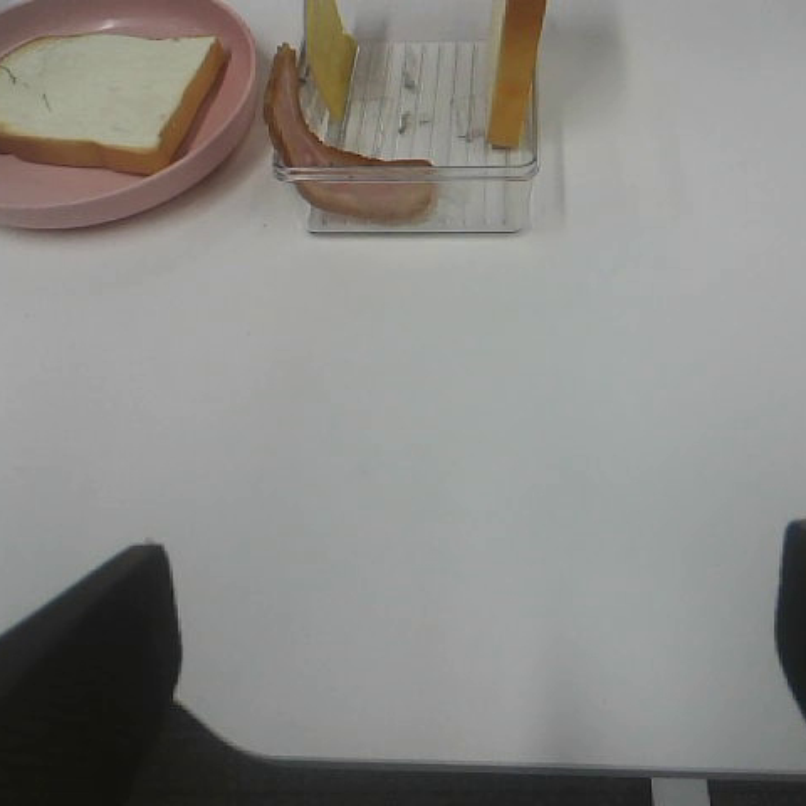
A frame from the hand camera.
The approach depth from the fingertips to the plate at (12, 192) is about 0.371 m.
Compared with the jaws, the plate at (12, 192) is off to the left.
